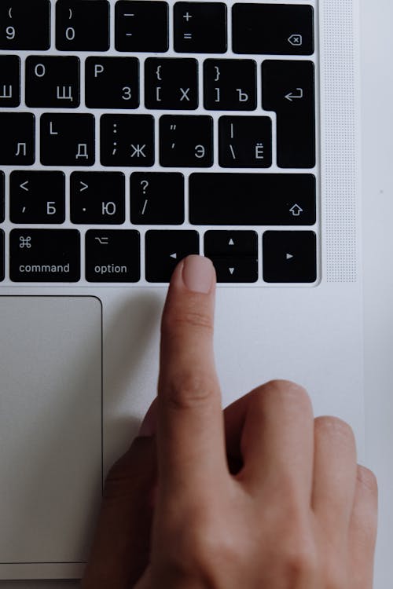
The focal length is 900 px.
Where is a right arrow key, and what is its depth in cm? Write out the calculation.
Location: (289, 256)
Opposite edges: (262, 253), (316, 260)
Size in pixels = sqrt((316 - 262)^2 + (260 - 253)^2) = 54 px
Actual size: about 1.7 cm
Depth = focal length * actual size / size in pixels = 900 * 1.7 / 54 = 28.3 cm
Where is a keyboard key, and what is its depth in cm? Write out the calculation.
Location: (252, 199)
Opposite edges: (189, 199), (315, 199)
Size in pixels = 315 - 189 = 126 px
Actual size: about 4.0 cm
Depth = focal length * actual size / size in pixels = 900 * 4.0 / 126 = 28.6 cm
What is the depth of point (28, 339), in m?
0.283
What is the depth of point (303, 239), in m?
0.286
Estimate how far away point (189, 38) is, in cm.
28.3
